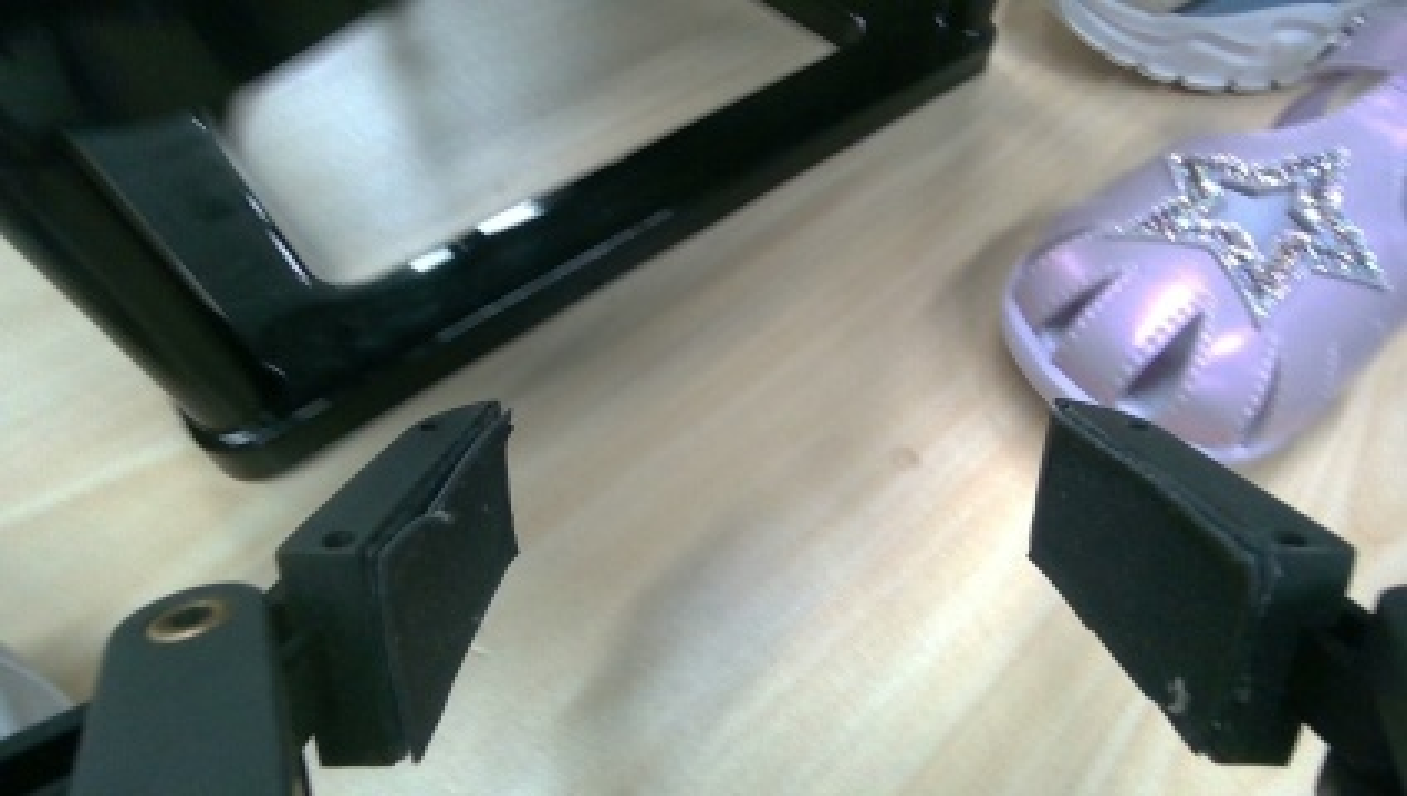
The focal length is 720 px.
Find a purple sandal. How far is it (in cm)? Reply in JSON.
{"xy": [1202, 306], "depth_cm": 13.9}
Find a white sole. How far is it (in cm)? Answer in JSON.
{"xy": [1249, 51], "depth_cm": 24.0}
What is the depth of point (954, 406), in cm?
17.3
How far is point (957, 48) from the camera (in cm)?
23.8
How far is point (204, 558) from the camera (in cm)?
14.7
